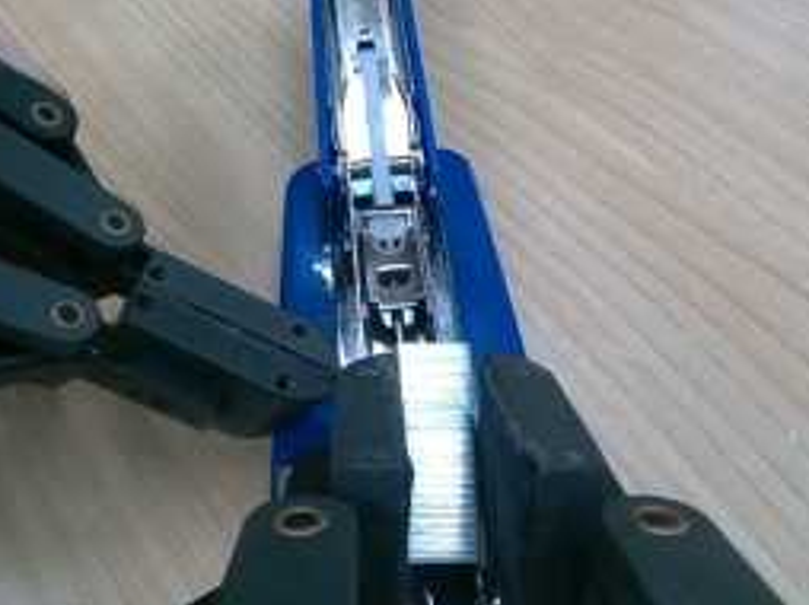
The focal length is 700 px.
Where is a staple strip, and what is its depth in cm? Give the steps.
Location: (437, 453)
Edge pixels: (434, 345), (448, 565)
Span in pixels = √((448 - 434)² + (565 - 345)²) = 220 px
True span ≈ 3.0 cm
Depth = focal length × true span / span in pixels = 700 × 3.0 / 220 = 9.5 cm
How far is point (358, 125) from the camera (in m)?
0.154
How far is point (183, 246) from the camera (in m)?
0.181
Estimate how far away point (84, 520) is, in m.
0.147
